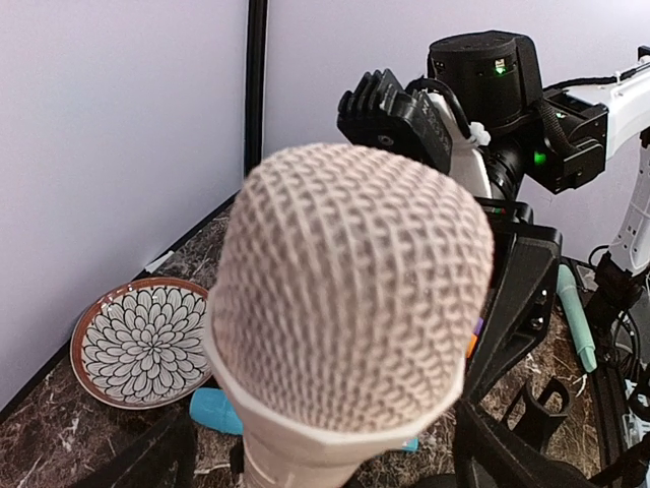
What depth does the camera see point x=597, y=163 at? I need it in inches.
Around 7.8 inches.

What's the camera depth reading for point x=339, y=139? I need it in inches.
Around 28.2 inches.

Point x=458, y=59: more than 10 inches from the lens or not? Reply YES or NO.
NO.

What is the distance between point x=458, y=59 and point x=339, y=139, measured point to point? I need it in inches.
Around 21.9 inches.

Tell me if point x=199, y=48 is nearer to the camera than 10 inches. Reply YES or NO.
NO.

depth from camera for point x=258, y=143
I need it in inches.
Around 30.4 inches.

